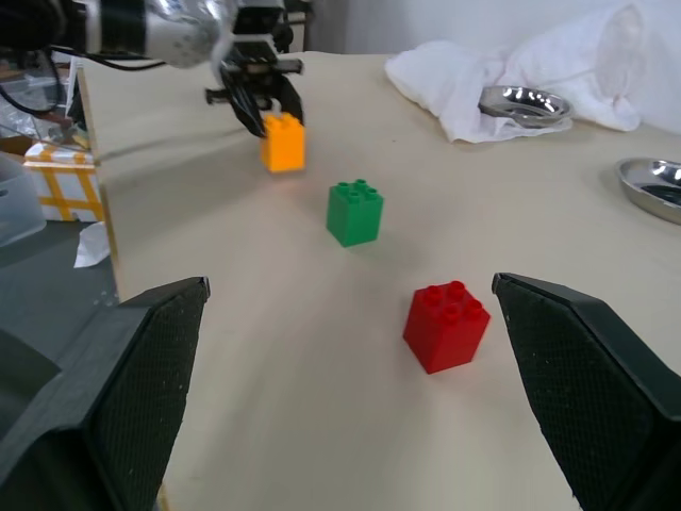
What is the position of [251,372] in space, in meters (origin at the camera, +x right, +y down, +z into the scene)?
(-0.046, 0.067, 0.232)

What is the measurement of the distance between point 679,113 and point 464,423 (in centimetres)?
73.9

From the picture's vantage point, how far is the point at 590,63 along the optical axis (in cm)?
63.9

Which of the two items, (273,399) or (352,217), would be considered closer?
(273,399)

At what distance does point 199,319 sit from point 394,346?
0.576ft

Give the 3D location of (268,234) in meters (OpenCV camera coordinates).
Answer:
(-0.053, -0.014, 0.339)

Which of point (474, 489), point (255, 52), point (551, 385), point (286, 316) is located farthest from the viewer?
point (255, 52)

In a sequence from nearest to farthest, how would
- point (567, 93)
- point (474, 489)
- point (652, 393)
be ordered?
point (652, 393), point (474, 489), point (567, 93)

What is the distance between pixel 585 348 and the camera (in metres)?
0.069

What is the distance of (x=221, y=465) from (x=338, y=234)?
0.637ft

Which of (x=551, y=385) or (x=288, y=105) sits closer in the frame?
(x=551, y=385)

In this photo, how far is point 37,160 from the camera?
1450 mm

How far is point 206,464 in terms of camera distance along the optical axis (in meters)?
0.188

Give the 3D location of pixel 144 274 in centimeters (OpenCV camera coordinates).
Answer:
(-13.3, 1.6, 29.1)

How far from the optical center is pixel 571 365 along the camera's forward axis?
0.073 m

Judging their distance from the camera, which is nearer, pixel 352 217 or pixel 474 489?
pixel 474 489

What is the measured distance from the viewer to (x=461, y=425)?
0.215 metres

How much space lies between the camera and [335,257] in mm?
323

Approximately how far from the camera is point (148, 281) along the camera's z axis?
0.284 m

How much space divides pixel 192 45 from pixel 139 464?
15.82 inches

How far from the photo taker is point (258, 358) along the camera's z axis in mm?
240

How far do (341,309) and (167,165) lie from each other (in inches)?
9.95

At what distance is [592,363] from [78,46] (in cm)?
41.5
